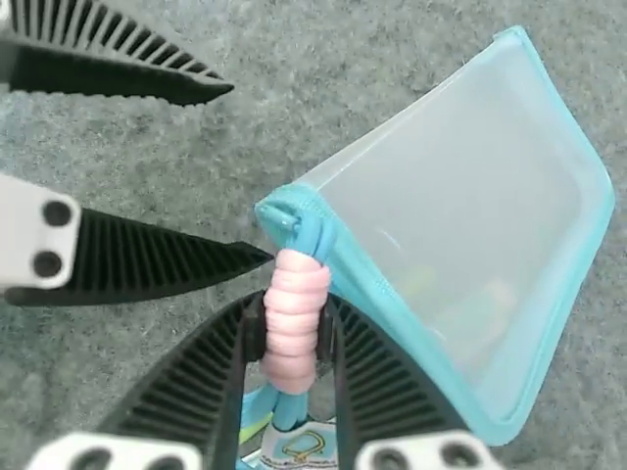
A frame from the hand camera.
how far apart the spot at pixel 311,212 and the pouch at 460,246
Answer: 12.5 cm
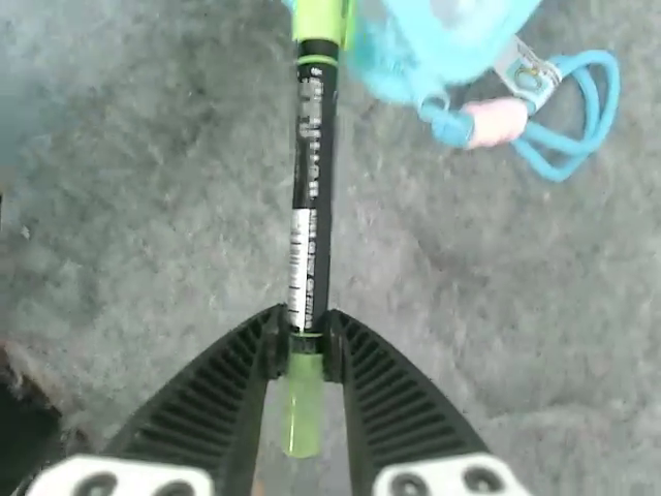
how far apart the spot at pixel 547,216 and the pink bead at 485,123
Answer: 5.8 cm
